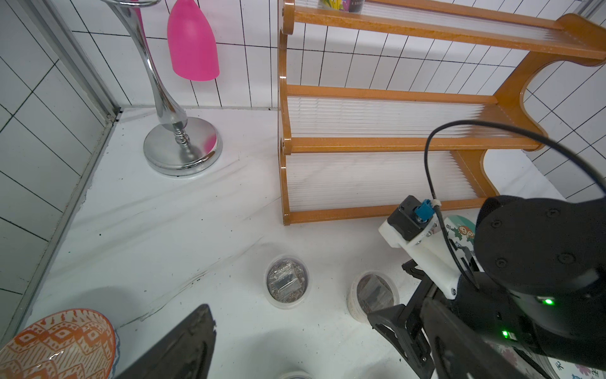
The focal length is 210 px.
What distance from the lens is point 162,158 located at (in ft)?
1.375

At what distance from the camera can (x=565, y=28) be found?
0.342 metres

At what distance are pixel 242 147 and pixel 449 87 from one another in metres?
0.654

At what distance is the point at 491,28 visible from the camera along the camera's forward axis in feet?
0.964

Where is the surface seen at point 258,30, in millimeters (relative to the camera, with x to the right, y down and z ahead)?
(-117, -320, 454)

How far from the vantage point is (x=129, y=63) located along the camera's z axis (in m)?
0.479

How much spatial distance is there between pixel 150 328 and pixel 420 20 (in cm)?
51.9

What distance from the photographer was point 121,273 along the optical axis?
316 mm

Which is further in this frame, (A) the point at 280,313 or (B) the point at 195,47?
(B) the point at 195,47

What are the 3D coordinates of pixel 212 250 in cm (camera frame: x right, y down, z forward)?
(-16.8, 9.4, 35.4)

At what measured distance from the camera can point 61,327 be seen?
26.5 cm

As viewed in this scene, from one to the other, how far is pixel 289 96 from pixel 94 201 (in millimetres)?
374

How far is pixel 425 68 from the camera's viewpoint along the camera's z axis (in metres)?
0.601

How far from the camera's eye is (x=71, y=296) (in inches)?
11.54

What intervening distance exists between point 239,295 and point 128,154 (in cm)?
34.7

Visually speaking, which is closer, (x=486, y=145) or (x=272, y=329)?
(x=272, y=329)

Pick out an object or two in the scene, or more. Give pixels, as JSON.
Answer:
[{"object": "patterned bowl", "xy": [56, 344]}]

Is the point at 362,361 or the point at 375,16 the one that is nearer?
the point at 375,16
